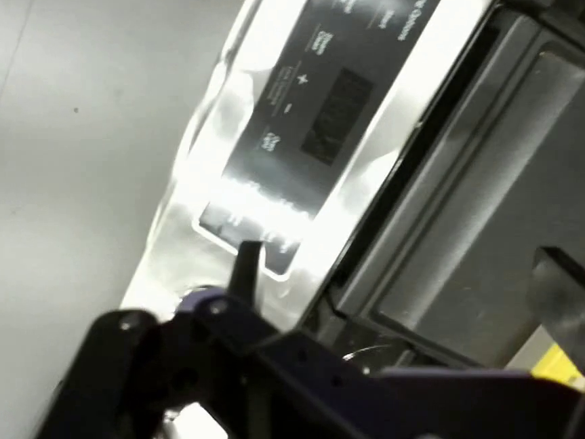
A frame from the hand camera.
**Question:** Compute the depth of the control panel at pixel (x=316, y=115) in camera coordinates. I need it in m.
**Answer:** 0.340

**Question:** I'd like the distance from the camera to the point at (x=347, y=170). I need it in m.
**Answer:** 0.343

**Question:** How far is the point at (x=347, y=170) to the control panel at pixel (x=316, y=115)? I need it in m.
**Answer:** 0.043

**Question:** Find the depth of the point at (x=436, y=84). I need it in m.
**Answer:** 0.317

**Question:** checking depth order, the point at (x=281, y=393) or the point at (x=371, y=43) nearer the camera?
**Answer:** point at (x=281, y=393)

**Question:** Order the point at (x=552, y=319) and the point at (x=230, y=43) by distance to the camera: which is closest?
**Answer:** point at (x=552, y=319)

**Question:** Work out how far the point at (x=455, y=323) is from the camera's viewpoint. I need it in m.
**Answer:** 0.360

